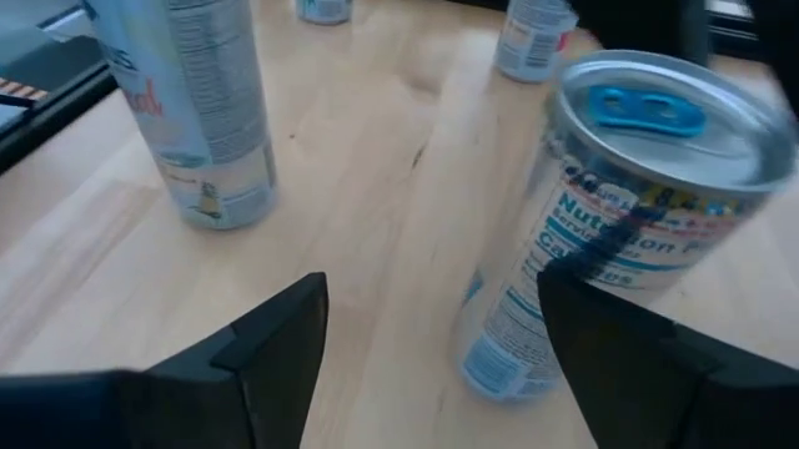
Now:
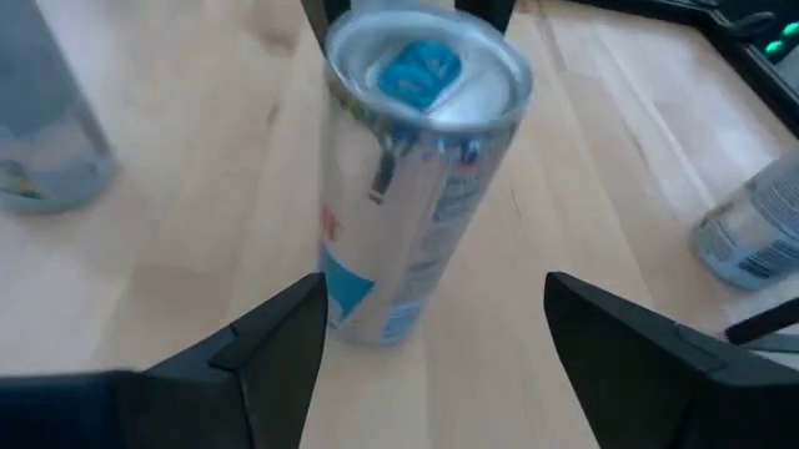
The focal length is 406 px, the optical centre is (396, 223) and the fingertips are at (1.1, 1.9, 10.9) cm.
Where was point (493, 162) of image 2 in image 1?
[722, 233]
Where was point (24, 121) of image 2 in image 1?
[226, 151]
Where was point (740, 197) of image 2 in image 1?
out of view
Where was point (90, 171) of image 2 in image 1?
[263, 198]
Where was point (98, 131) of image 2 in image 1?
[272, 163]
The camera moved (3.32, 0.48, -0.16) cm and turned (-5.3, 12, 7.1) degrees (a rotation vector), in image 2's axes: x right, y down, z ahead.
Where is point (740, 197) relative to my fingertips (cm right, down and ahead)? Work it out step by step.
Match in image 1: out of view, so can't triangulate
Estimated depth ≈ 24.2 cm
Right of the camera ≈ 20.8 cm
Down from the camera ≈ -1.6 cm
From the fingertips = (right, down, depth) − fingertips = (20.8, -1.6, 24.2) − (1.1, 1.9, 10.9) = (19.7, -3.5, 13.3) cm
Is that point where the fingertips would close? no
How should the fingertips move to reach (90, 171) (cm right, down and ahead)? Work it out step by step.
Match in image 1: (263, 198)
Lens distortion: small
Corrected for the turn = (263, 198) rotated by (5.3, -12, -7.1) degrees = (154, 180)
Parallax in x = 154 − 90 = 64 px
Pixels from centre = 154 − 396 = -242 px
Depth = (focal length × move right − pixels from centre × move ahead) ÷ parallax = (406 × 3.32 − (-242) × (-0.16)) ÷ 64 = (1347.92 − 38.72) ÷ 64 = 1309.2 ÷ 64 = 20.5 cm
Right of the camera ≈ -15.6 cm
Down from the camera ≈ -2.7 cm
From the fingertips = (right, down, depth) − fingertips = (-15.6, -2.7, 20.5) − (1.1, 1.9, 10.9) = (-16.7, -4.6, 9.6) cm
Is that point where the fingertips would close? no
